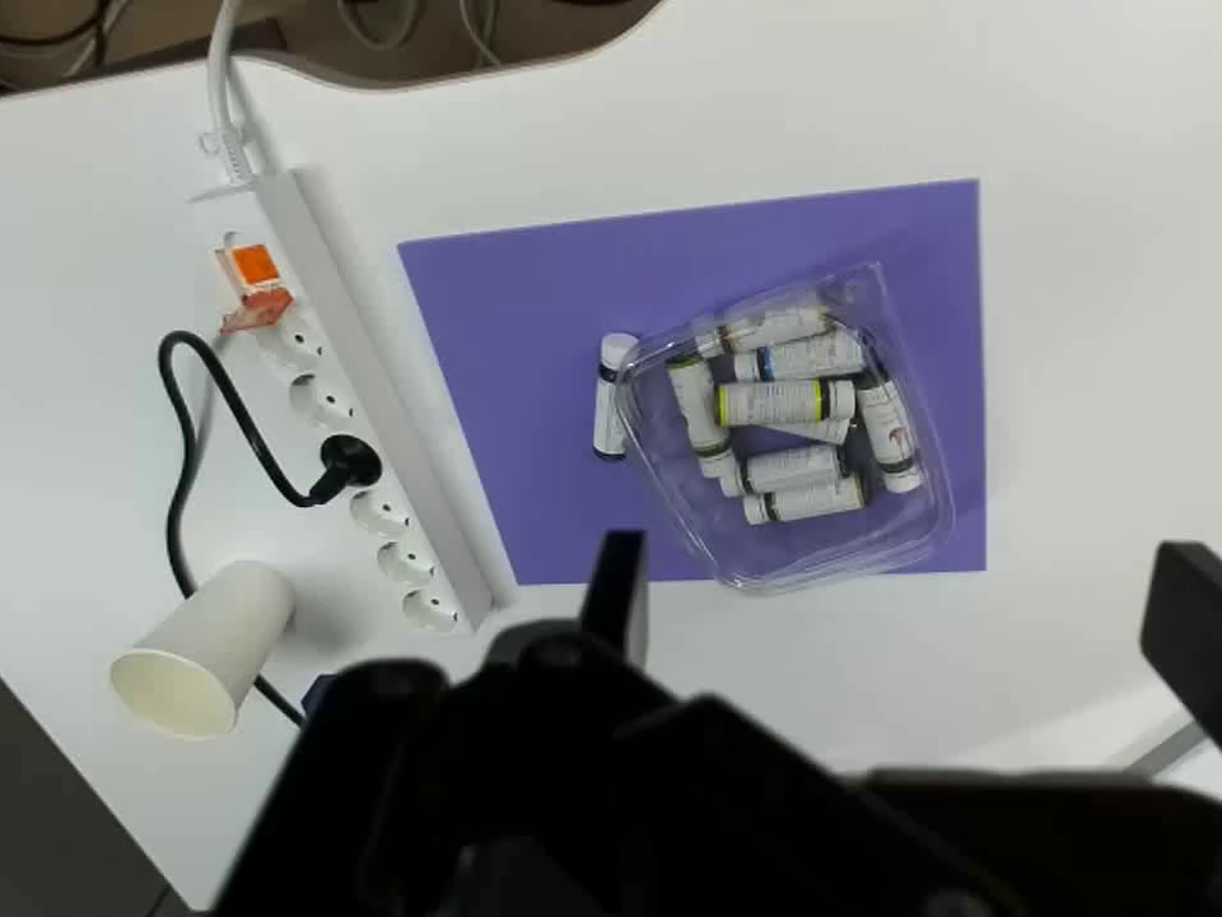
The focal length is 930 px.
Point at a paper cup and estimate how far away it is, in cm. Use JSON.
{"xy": [215, 637], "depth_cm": 65.1}
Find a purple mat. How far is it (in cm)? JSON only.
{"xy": [521, 319], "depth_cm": 56.3}
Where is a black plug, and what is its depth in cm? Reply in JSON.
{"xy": [346, 461], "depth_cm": 59.3}
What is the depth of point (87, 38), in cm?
136.8
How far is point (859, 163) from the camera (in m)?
0.489
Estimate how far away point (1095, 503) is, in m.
0.591
